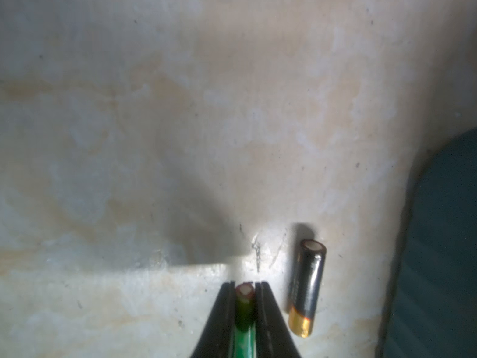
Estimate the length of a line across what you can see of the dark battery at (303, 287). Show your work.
True span ≈ 1.4 cm
Edge pixels: (291, 285), (318, 290)
Span in pixels = √((318 − 291)² + (290 − 285)²) = 27 px
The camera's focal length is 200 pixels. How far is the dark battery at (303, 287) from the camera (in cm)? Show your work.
Depth = focal length × true span / span in pixels = 200 × 1.4 / 27 = 10.4 cm
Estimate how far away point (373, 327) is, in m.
0.14
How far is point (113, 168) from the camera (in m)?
0.09
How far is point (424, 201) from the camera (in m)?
0.11
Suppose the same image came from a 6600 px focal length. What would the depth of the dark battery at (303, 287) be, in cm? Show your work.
Depth = focal length × true span / span in pixels = 6600 × 1.4 / 27 = 342.2 cm
